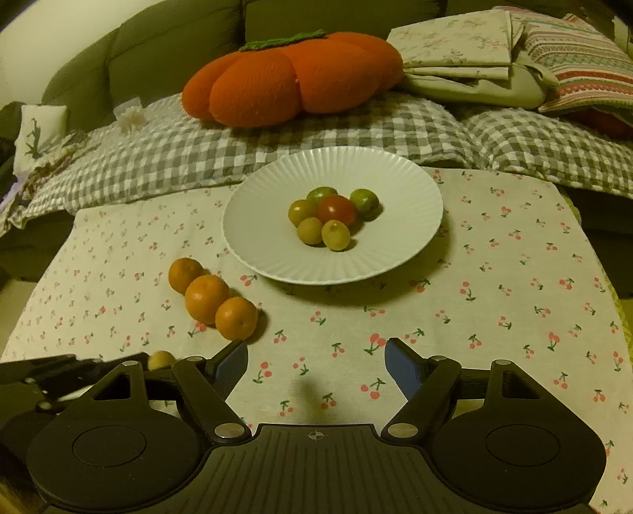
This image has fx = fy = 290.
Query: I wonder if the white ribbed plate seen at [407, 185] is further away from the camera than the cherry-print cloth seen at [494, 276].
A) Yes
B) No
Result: A) Yes
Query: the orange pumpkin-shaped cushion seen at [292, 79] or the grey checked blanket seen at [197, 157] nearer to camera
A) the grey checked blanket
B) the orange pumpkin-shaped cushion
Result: B) the orange pumpkin-shaped cushion
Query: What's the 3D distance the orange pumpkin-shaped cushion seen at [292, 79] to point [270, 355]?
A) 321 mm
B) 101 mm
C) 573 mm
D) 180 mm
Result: A) 321 mm
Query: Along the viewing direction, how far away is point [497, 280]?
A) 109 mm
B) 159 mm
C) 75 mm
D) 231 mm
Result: D) 231 mm
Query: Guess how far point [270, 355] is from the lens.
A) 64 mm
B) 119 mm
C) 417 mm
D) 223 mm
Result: D) 223 mm
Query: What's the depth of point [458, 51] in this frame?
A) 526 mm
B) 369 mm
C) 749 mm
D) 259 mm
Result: B) 369 mm
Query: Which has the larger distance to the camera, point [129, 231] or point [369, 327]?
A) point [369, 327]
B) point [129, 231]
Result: B) point [129, 231]
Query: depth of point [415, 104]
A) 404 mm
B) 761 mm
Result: A) 404 mm
